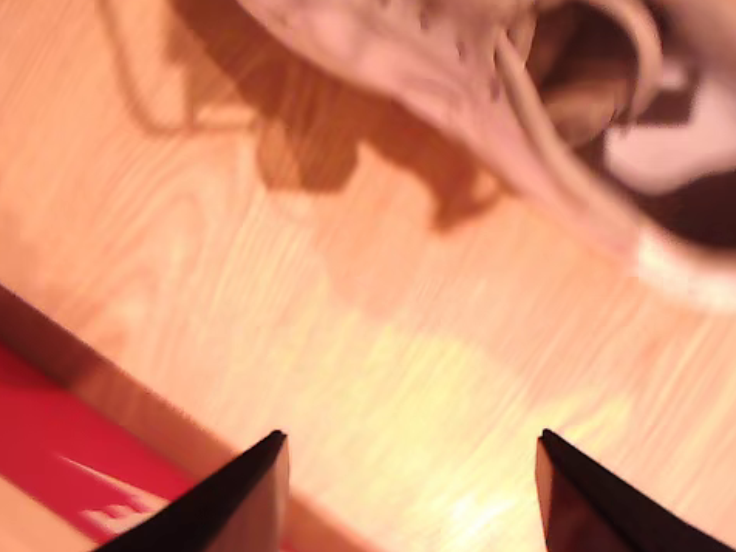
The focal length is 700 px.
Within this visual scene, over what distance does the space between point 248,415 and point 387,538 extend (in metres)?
0.08

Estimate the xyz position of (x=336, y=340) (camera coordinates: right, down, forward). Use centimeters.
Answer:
(-1.4, 2.8, 30.3)

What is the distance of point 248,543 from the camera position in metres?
0.10

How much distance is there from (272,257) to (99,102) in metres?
0.10

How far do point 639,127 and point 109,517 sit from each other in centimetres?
24.8

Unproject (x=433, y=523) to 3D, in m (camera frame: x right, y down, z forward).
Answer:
(0.029, 0.108, 0.302)

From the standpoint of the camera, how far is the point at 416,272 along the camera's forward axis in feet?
0.97

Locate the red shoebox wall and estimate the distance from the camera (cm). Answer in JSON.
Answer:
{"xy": [20, 408], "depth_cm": 27.7}

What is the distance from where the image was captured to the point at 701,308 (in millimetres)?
284

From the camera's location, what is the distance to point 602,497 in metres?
0.10

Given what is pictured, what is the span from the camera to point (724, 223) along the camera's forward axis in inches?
10.92

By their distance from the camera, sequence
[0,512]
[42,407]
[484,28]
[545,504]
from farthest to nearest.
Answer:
1. [42,407]
2. [0,512]
3. [484,28]
4. [545,504]

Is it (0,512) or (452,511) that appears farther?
(452,511)

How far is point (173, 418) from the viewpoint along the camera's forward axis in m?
0.31

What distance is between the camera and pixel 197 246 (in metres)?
0.31

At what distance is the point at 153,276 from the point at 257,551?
0.725 ft

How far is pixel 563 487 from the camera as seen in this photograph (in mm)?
110

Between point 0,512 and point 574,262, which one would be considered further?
point 574,262
